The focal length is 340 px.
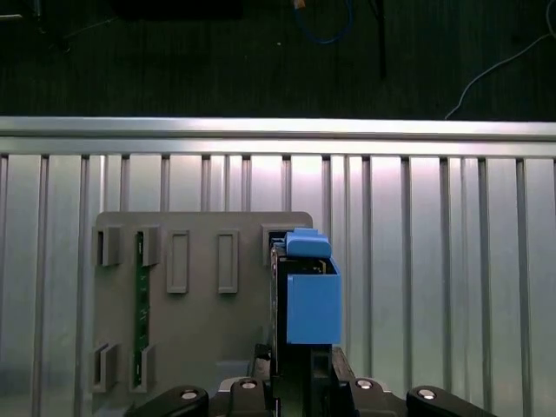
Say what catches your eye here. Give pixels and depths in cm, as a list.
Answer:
- holder plate (201,294): 32.3 cm

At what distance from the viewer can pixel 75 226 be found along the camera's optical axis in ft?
1.083

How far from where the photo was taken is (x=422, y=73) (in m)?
1.205

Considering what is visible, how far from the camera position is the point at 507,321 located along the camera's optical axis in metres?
0.338

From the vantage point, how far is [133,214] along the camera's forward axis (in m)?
0.326

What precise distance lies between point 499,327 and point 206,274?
0.964 feet

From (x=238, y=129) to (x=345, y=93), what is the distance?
3.097 feet

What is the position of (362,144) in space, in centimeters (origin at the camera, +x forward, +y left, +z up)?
(34.3, -8.4, 6.8)

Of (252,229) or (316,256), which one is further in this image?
(252,229)

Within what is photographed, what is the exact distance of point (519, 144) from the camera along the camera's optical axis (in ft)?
1.137

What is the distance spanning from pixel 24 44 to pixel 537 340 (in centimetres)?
155.5

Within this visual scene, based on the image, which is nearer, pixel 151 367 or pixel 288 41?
pixel 151 367

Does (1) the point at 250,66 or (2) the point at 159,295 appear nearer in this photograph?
(2) the point at 159,295

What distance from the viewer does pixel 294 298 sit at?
0.121 metres

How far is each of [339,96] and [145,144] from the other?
0.967 metres

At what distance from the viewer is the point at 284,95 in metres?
1.168

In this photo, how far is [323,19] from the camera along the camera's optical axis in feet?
3.891

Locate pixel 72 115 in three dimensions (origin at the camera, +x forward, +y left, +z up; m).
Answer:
(1.152, 0.697, 0.331)
